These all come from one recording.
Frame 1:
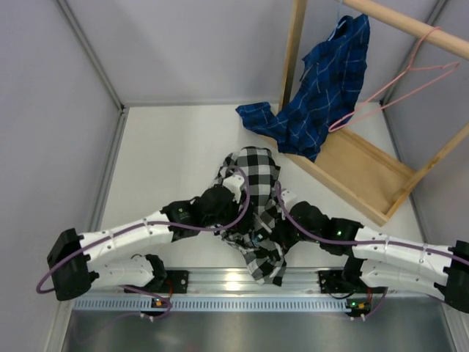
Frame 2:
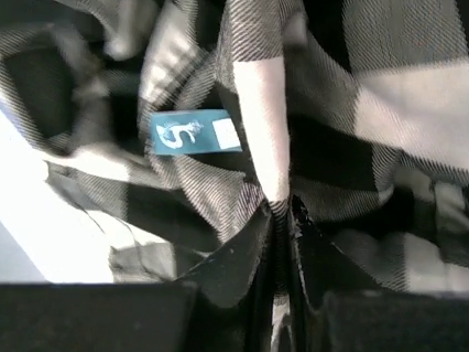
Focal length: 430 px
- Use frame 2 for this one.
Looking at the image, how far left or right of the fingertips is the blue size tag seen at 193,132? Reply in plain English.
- Measured left/right from the fingertips, the blue size tag seen at 193,132 sits 33 millimetres left.
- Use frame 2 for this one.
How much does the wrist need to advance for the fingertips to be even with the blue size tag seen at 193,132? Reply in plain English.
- The remaining forward travel before the fingers are even with the blue size tag seen at 193,132 is 25 millimetres.
